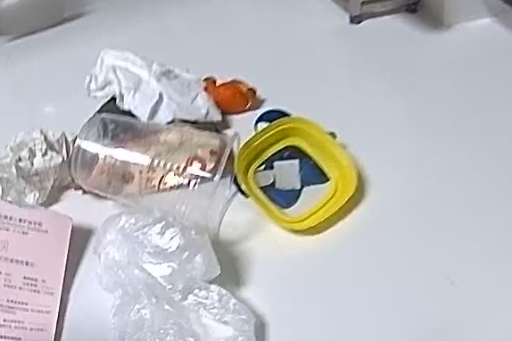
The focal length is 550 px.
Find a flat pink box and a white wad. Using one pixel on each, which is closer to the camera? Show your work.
Flat pink box: at (20, 312), depth ≈ 32.6 cm
White wad: at (144, 81), depth ≈ 41.4 cm
Comparison: 32.6 < 41.4
Answer: flat pink box
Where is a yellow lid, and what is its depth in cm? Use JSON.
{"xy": [296, 174], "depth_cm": 36.9}
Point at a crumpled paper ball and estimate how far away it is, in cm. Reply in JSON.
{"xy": [29, 165], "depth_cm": 37.6}
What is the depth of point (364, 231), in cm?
34.2
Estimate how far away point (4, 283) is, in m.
0.328
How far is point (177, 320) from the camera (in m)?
0.311
